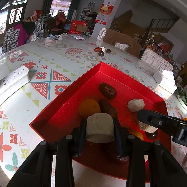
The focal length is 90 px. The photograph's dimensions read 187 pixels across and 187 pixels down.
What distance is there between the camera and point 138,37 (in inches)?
106.35

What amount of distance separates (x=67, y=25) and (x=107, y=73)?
142.36 inches

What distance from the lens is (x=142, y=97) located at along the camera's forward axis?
0.24 m

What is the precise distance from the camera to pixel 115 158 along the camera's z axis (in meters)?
0.09

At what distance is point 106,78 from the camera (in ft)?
0.82

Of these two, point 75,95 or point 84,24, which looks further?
point 84,24

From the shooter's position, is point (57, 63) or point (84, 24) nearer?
point (57, 63)

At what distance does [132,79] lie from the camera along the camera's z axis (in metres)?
0.23

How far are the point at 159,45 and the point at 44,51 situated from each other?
11.020 ft

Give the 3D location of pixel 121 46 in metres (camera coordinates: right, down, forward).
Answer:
(0.272, -0.484, 0.785)

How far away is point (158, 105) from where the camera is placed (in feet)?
0.74

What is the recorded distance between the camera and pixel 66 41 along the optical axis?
0.44m

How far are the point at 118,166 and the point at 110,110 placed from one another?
98 mm

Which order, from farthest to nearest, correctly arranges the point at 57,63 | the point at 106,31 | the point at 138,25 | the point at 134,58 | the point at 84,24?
the point at 138,25
the point at 84,24
the point at 106,31
the point at 134,58
the point at 57,63

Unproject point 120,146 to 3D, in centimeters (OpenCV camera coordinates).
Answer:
(2.4, 4.7, 6.6)

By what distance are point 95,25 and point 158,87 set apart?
2576mm

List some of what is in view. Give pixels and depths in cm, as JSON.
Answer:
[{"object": "pale fruit chunk", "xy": [100, 128], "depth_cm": 8.9}, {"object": "red tray", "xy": [66, 100], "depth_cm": 15.9}]

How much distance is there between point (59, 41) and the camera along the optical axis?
416 millimetres
